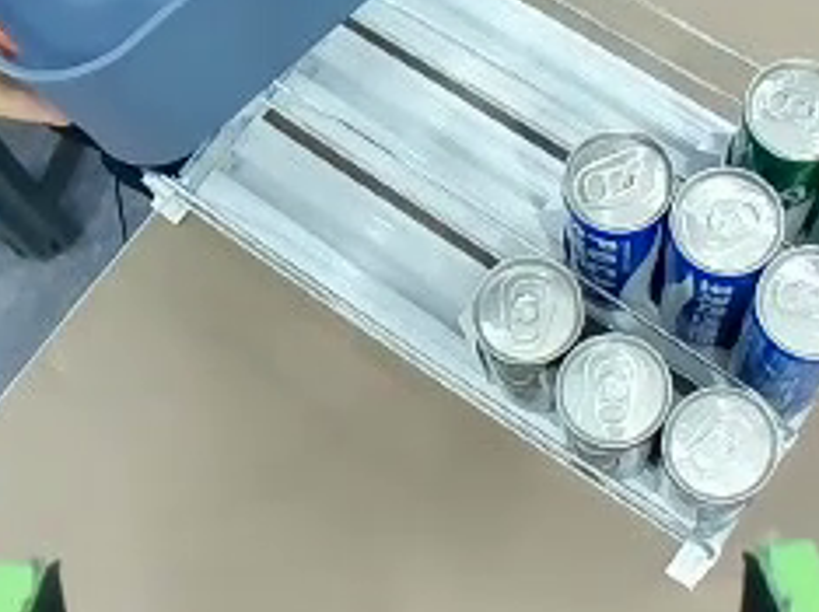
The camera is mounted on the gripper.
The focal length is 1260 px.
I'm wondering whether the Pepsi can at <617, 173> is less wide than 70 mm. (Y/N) Y
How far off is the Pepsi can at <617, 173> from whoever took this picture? 568 mm
